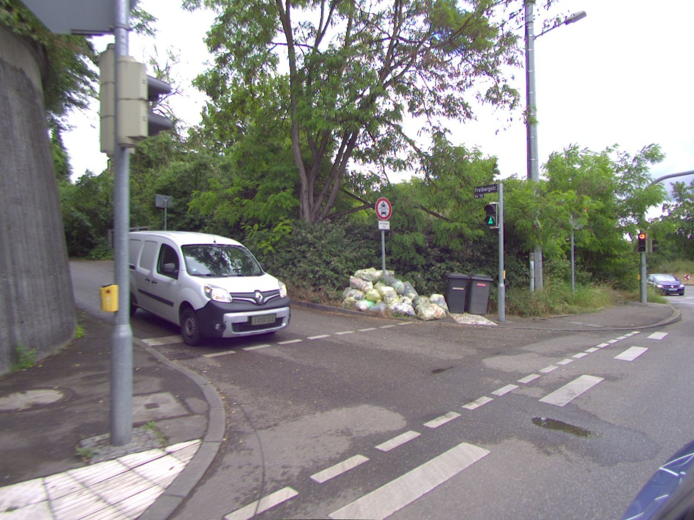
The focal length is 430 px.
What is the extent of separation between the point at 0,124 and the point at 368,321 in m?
7.30

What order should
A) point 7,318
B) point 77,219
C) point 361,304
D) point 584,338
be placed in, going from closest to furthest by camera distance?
point 7,318 → point 584,338 → point 361,304 → point 77,219

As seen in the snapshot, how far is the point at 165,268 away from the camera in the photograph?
23.6 feet

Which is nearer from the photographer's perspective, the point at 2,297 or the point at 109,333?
the point at 2,297

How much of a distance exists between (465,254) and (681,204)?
191 ft

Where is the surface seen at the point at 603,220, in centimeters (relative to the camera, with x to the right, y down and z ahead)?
(1010, -151, 1742)

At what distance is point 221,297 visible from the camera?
6.87 meters

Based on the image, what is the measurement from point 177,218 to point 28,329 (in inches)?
606

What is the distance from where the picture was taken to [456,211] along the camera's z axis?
40.2ft

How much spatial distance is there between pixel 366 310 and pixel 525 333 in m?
3.61

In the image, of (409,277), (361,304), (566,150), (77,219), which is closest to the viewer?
(361,304)

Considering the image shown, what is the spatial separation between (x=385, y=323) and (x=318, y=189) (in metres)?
6.66

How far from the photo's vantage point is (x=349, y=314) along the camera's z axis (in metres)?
10.6

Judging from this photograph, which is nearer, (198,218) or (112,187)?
(198,218)

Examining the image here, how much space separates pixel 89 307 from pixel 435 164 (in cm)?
962

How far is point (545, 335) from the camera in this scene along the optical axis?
354 inches

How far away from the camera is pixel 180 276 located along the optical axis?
23.7ft

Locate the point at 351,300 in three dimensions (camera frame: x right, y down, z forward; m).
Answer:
(0.10, 1.01, 11.06)

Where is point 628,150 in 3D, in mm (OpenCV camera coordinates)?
(11368, -4278, 17896)

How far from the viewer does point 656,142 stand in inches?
685

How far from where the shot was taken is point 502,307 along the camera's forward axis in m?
10.7

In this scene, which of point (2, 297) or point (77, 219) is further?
point (77, 219)

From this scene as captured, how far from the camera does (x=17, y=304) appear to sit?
5083mm
